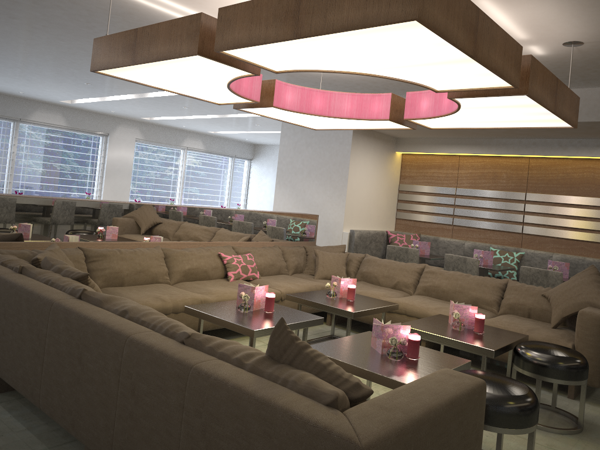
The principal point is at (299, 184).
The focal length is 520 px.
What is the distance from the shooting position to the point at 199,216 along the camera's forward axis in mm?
4827

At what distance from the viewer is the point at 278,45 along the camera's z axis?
246 cm

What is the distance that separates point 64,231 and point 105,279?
0.50 metres

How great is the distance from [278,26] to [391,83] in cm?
336

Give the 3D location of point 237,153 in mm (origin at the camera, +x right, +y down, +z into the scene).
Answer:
(-1662, -826, 13798)

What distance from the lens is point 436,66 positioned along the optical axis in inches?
99.9

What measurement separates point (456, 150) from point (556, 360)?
4.15 m

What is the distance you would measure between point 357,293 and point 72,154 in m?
7.98

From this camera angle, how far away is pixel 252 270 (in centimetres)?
477

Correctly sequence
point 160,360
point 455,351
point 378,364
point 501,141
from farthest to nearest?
point 501,141 → point 455,351 → point 378,364 → point 160,360

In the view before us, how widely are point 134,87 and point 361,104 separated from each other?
420 centimetres

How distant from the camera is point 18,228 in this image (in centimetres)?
362

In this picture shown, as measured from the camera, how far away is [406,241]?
22.7 feet

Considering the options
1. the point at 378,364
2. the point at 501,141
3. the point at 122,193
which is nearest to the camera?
the point at 378,364

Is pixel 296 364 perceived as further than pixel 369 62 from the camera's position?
No

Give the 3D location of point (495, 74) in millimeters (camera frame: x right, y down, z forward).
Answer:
(953, -537, 2525)

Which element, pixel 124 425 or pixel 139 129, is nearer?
pixel 124 425

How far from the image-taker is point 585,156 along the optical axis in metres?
5.87

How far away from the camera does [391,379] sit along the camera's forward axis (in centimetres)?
239

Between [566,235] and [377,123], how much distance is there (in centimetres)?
310

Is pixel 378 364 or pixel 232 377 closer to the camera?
pixel 232 377

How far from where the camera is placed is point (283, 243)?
5737 mm

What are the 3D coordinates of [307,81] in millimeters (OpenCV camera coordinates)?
(89, -1156, 5811)
